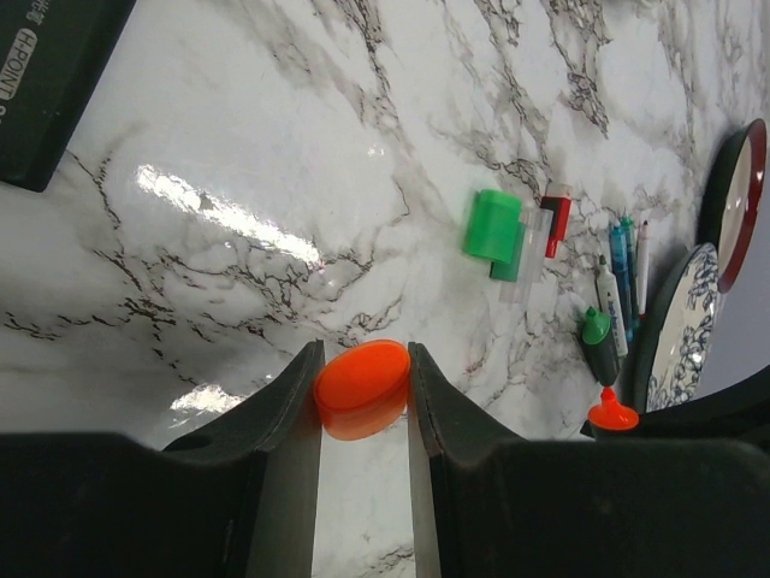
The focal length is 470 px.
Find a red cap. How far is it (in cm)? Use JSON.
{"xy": [614, 416], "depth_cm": 27.1}
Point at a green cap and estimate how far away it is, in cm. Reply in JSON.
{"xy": [597, 325], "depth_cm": 32.4}
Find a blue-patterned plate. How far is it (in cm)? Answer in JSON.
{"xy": [671, 354], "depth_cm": 50.6}
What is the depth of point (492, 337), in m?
0.26
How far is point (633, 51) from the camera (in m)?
0.31
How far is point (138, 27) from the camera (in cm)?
11.3
